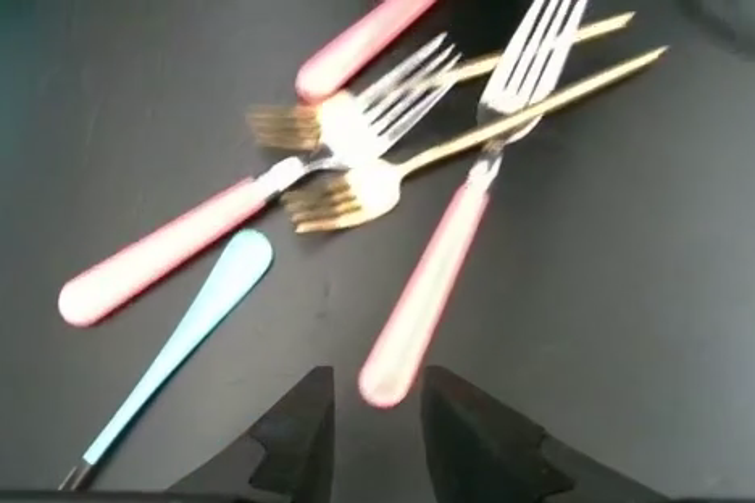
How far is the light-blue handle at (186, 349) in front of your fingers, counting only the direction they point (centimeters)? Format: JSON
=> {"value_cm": 9.2}
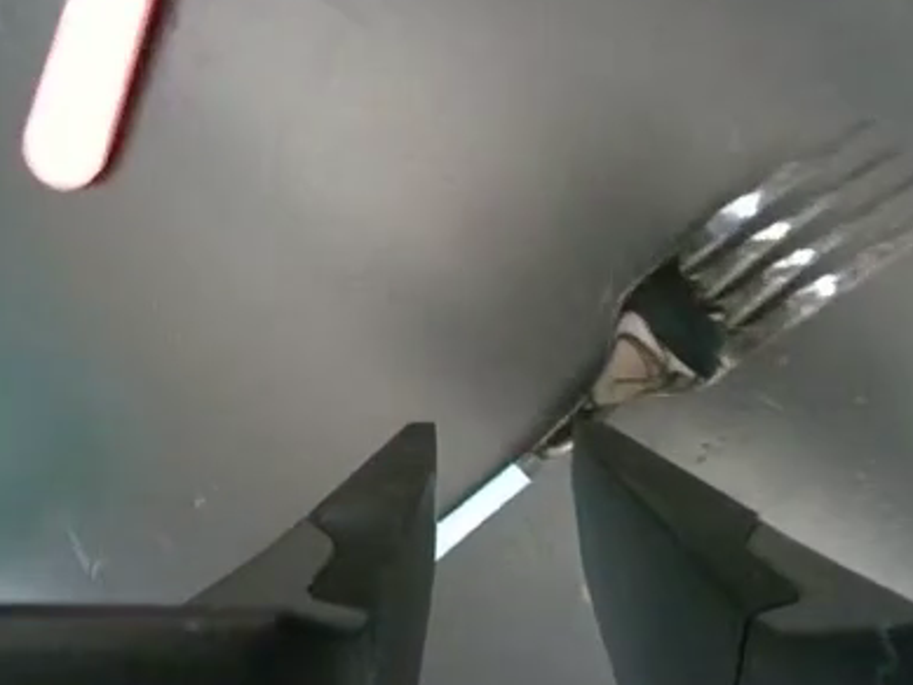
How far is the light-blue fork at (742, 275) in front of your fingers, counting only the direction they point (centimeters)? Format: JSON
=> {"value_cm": 5.2}
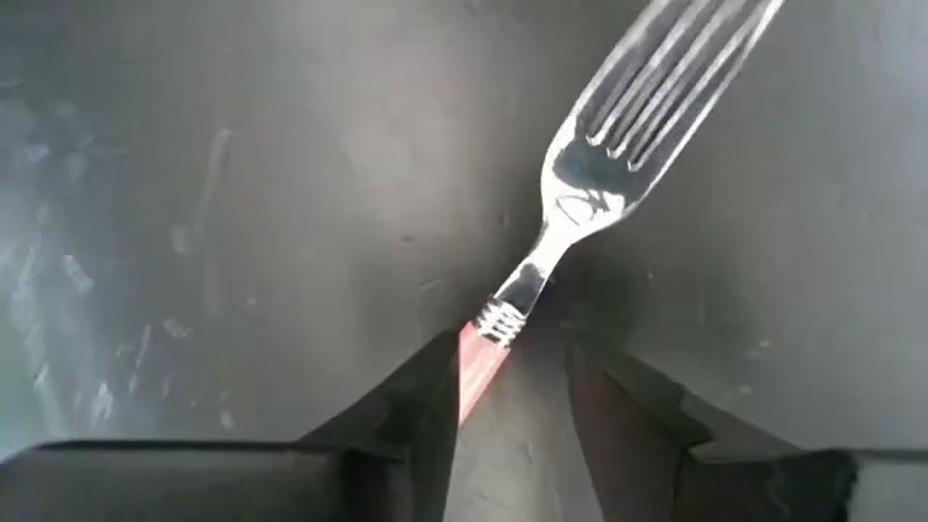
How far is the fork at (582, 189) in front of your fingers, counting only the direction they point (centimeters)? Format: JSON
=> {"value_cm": 2.3}
